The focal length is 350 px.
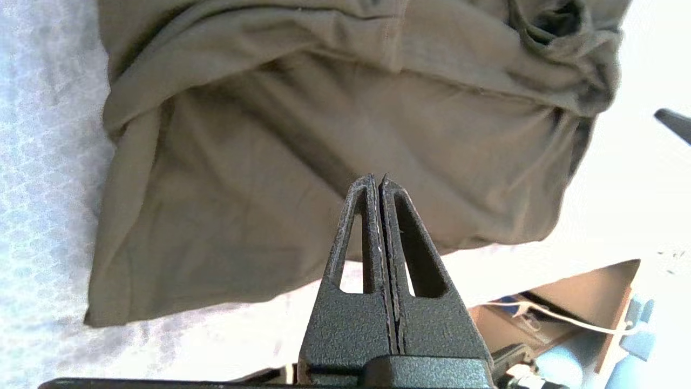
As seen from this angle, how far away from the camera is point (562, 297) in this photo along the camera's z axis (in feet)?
4.058

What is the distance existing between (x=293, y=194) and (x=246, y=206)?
0.029 m

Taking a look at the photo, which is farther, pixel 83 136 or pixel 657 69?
pixel 657 69

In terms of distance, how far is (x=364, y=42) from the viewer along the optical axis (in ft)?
0.605

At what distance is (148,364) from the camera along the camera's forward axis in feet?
0.734

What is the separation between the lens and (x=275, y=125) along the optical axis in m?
0.203

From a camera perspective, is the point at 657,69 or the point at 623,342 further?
the point at 623,342

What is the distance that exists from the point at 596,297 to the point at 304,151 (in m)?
1.299

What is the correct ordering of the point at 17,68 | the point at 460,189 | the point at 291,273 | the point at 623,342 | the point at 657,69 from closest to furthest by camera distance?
1. the point at 17,68
2. the point at 291,273
3. the point at 460,189
4. the point at 657,69
5. the point at 623,342

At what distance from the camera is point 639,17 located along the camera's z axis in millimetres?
404

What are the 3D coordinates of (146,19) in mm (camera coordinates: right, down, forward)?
(-79, -72, 140)

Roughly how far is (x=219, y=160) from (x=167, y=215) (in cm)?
3.9

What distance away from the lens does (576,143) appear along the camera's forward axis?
1.295 ft

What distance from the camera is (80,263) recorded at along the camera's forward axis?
180 millimetres

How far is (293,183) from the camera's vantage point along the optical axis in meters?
0.214

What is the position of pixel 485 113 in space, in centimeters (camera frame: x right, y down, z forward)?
(12.2, -7.4, 30.4)

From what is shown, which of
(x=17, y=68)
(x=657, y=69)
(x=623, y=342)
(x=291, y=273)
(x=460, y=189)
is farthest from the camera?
(x=623, y=342)

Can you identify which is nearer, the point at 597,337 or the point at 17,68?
the point at 17,68

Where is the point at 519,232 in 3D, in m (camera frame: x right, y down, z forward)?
(0.179, 0.034, 0.358)

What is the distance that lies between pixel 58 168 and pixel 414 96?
216 millimetres

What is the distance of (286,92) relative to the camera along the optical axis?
7.67 inches

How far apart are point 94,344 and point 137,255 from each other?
0.235 ft

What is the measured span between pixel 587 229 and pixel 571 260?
56mm
